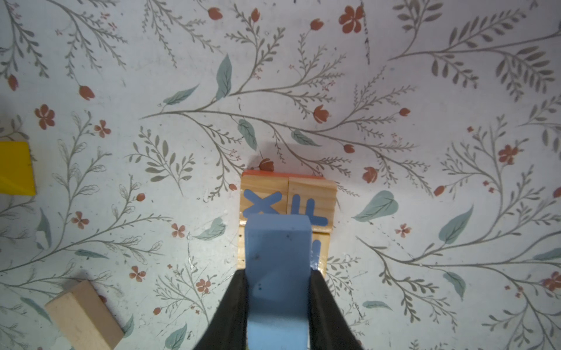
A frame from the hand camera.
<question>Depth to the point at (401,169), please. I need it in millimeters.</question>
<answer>145 millimeters</answer>
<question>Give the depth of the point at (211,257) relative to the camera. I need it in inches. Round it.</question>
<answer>6 inches</answer>
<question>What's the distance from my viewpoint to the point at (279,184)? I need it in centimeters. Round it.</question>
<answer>12 centimeters</answer>
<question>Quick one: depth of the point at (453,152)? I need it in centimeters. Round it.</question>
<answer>14 centimeters</answer>
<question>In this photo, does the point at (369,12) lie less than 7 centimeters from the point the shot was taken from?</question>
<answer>no</answer>
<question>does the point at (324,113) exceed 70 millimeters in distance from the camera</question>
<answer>yes</answer>
